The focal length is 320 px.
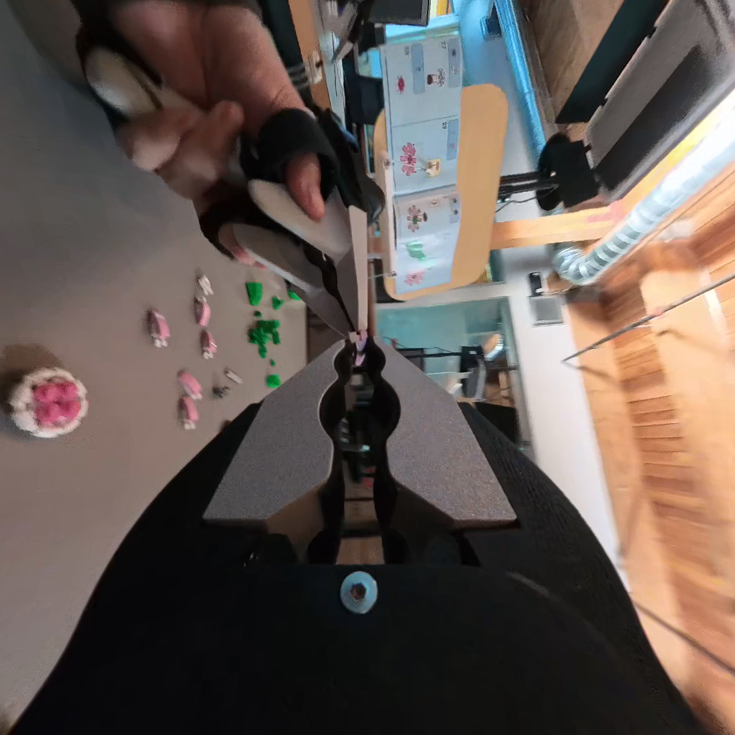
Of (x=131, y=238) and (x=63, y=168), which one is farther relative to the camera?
(x=131, y=238)

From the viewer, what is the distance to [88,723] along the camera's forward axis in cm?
3.8

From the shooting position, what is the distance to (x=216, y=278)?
280 mm

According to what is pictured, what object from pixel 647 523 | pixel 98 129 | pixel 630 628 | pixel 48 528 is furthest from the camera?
pixel 647 523

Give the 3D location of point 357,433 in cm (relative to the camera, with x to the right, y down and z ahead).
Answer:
(-8.2, 50.4, 244.7)

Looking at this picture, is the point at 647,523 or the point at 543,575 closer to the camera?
the point at 543,575

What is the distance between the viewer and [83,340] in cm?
15.2

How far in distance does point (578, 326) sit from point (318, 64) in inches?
175.29

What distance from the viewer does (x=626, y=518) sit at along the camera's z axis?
3.43 m

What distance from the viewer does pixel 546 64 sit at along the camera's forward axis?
4471 millimetres

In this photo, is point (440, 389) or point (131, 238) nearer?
point (440, 389)

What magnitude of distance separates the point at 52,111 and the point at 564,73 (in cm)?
601.2

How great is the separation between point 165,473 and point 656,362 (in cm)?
427.0

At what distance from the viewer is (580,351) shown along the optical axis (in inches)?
138.51

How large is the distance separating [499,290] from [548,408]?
1.59 meters

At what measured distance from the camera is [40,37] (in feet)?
0.47

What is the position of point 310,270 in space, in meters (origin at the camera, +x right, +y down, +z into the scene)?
(-0.030, -0.051, 0.170)

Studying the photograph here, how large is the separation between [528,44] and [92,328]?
21.351ft

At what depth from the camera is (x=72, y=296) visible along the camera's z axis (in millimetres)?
148

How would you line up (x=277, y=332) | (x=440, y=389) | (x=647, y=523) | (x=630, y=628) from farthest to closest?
(x=647, y=523) > (x=277, y=332) > (x=440, y=389) > (x=630, y=628)

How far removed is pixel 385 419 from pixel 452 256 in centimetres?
63.2

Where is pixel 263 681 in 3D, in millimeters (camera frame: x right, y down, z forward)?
(-14, 41, 41)

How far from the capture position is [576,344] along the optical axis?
12.843ft
